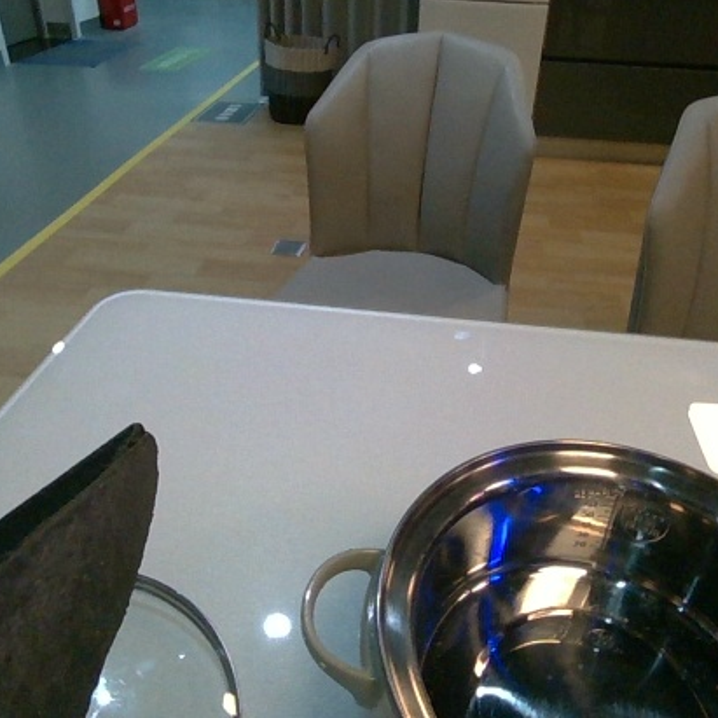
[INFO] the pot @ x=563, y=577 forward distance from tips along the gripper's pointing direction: 20.3 cm.
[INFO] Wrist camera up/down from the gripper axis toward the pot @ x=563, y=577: Down.
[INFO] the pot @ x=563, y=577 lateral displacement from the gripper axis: Right: 10.3 cm.
